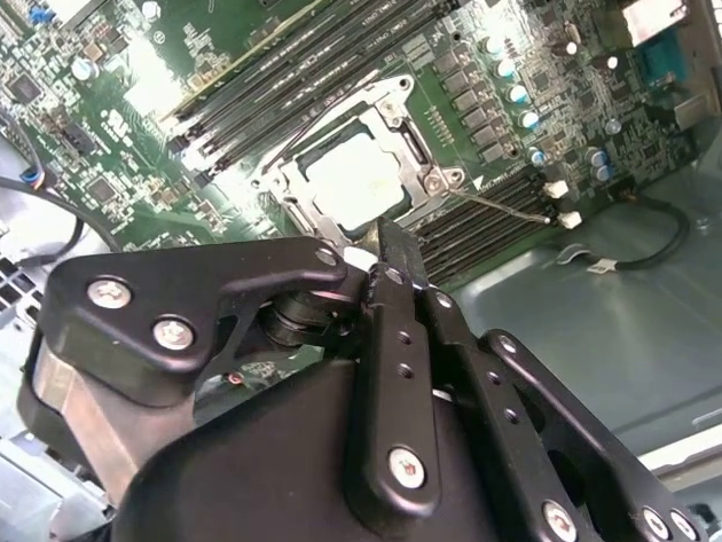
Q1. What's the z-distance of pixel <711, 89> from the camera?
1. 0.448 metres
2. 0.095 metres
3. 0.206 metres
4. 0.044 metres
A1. 3. 0.206 metres

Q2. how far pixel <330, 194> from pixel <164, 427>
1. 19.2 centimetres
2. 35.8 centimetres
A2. 1. 19.2 centimetres

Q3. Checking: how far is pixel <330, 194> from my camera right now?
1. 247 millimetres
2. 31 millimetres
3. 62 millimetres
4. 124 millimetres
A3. 1. 247 millimetres

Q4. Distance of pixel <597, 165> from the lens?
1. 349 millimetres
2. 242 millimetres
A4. 2. 242 millimetres

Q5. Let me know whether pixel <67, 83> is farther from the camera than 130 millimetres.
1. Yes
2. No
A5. 1. Yes

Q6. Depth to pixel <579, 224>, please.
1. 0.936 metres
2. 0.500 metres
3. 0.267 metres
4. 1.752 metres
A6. 3. 0.267 metres

